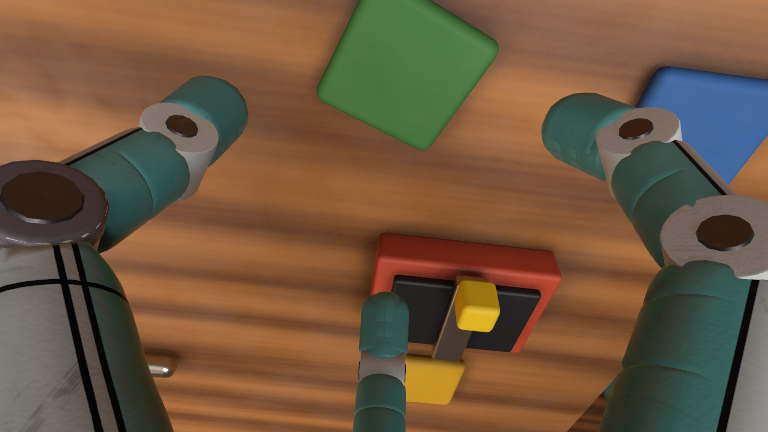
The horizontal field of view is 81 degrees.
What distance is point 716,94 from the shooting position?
18.0 cm

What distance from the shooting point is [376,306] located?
5.58 inches

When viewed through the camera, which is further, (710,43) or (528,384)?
(528,384)

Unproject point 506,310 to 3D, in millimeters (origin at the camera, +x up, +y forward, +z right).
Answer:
(-52, 248, 68)

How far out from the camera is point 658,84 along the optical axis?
0.18m

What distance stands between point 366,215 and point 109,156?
0.18 meters

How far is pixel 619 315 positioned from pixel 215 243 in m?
0.26

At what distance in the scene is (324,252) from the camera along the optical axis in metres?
0.26

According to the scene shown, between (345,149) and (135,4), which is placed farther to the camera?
(345,149)

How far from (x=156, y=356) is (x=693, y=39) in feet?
1.23

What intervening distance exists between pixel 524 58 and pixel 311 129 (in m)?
0.10

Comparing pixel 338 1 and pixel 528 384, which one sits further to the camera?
pixel 528 384

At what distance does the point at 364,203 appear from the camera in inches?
9.36

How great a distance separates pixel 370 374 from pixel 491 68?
130 mm

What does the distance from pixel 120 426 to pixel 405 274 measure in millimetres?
198

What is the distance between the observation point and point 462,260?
239mm

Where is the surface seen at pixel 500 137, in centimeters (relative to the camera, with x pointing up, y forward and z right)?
(3.6, 20.8, 5.4)

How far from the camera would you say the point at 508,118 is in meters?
0.20

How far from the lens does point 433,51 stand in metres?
0.17

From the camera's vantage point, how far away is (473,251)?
24.5cm

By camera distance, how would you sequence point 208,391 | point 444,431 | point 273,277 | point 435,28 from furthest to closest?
point 444,431 > point 208,391 > point 273,277 > point 435,28

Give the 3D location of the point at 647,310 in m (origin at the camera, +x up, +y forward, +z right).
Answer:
(-0.013, 0.060, 0.035)

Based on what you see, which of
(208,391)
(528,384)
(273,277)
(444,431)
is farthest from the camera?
(444,431)
